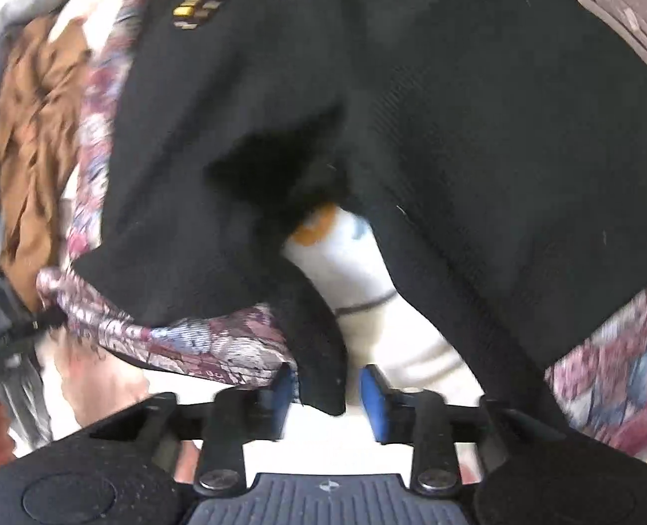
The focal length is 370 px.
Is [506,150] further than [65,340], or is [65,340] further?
[65,340]

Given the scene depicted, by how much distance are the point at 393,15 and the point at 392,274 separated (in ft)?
0.454

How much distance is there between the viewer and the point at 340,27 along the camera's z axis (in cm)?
18.4

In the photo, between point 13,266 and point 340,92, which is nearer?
point 340,92

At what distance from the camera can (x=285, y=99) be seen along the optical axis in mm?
199

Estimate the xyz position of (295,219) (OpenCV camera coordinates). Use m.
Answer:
(-0.015, -0.023, 0.196)

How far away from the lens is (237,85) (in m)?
0.227

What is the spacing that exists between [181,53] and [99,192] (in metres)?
0.150

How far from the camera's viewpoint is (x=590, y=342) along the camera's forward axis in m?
0.127

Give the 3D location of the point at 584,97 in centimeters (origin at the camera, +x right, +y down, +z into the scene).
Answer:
(11.9, -7.8, 12.8)

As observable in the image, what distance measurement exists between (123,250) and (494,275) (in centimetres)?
20.2

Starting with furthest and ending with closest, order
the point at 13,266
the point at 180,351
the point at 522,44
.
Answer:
the point at 13,266 > the point at 180,351 > the point at 522,44

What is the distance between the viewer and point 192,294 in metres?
0.182

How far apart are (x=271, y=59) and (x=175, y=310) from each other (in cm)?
16.4

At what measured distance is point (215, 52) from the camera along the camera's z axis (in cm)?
24.8

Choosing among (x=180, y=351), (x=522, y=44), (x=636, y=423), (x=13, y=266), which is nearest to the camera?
(x=636, y=423)

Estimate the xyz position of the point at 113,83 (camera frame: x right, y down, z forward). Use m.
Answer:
(-0.223, -0.194, 0.319)

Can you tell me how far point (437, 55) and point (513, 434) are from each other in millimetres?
164

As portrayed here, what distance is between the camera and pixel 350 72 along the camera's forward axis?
0.577 feet

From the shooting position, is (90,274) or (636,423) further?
(90,274)

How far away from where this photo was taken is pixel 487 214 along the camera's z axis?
0.150m

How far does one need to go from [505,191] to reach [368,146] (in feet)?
0.214

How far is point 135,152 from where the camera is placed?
10.90 inches
